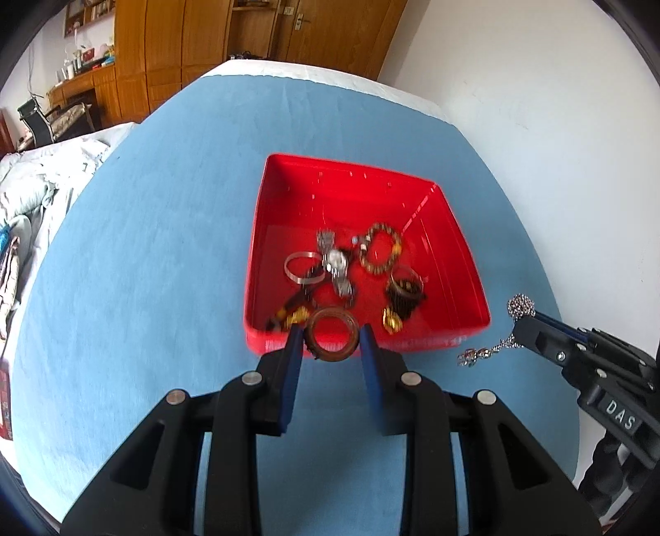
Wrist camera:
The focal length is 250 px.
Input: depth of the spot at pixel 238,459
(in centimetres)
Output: 4.6 centimetres.
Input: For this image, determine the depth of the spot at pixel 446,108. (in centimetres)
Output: 93.5 centimetres.
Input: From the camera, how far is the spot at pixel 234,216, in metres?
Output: 0.307 metres.
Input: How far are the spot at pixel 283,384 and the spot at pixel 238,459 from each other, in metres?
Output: 0.035 metres.
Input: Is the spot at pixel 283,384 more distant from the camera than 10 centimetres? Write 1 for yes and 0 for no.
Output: 0
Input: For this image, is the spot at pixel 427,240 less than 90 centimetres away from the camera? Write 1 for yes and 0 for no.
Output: 1
